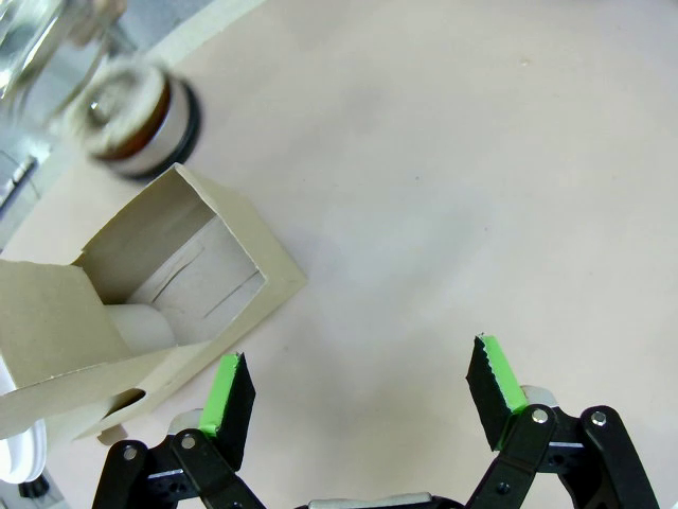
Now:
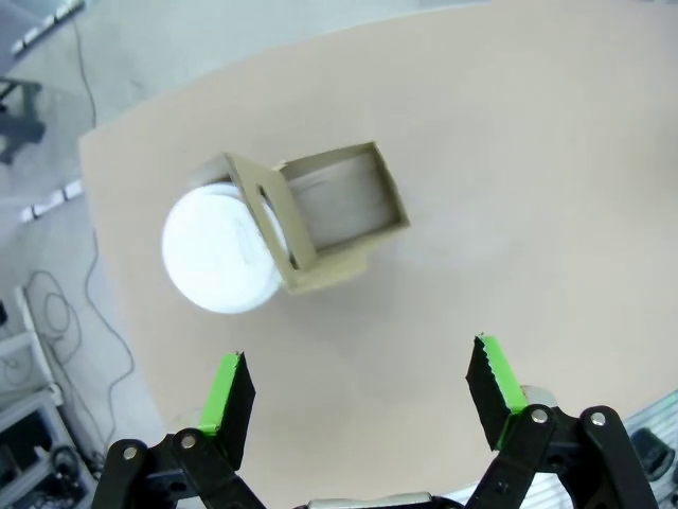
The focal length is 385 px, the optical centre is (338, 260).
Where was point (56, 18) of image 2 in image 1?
[15, 180]
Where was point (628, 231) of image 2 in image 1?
[660, 156]
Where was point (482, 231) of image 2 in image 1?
[442, 244]
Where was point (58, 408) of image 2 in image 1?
out of view
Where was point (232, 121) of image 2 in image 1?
[85, 221]
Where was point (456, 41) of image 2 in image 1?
[313, 13]
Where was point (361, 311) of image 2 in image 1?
[298, 427]
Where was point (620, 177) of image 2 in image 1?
[613, 86]
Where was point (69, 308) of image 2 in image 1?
hidden
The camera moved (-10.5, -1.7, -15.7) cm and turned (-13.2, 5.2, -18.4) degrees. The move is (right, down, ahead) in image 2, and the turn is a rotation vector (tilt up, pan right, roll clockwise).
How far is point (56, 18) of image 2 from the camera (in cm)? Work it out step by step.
Match in image 1: (15, 180)
Lens distortion: too large to triangulate
Depth by eye ≈ 130.4 cm
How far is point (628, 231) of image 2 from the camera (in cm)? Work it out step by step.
Match in image 1: (660, 156)
Lens distortion: too large to triangulate
Depth by eye ≈ 39.7 cm
